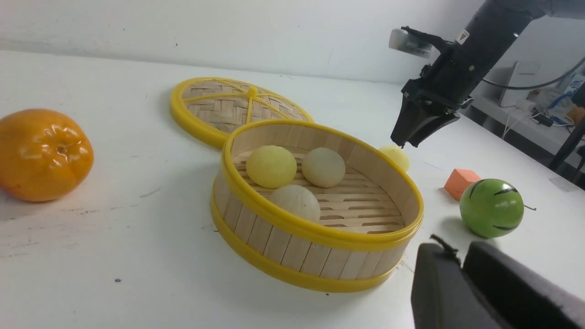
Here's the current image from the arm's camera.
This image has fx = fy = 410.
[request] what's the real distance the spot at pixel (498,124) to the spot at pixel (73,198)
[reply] 1238 mm
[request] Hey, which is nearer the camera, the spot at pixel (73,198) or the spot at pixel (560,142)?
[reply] the spot at pixel (73,198)
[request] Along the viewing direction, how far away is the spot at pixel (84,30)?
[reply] 635 mm
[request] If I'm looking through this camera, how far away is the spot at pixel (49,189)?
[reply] 344 mm
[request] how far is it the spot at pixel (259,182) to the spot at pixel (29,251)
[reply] 208 mm
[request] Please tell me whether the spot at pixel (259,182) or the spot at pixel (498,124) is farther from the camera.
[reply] the spot at pixel (498,124)
